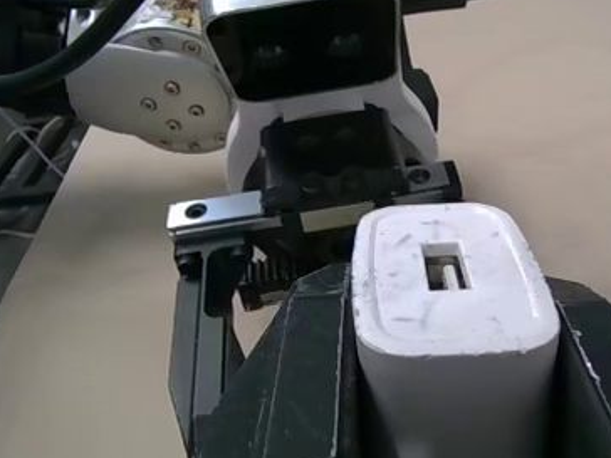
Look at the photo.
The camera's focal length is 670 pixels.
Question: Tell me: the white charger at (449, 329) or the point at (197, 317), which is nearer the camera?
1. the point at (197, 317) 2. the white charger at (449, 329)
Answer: 2.

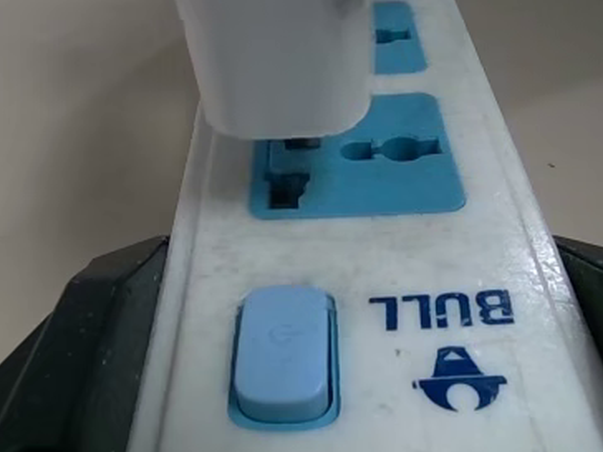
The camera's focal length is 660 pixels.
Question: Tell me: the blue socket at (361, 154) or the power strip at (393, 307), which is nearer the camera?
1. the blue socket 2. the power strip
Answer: 2.

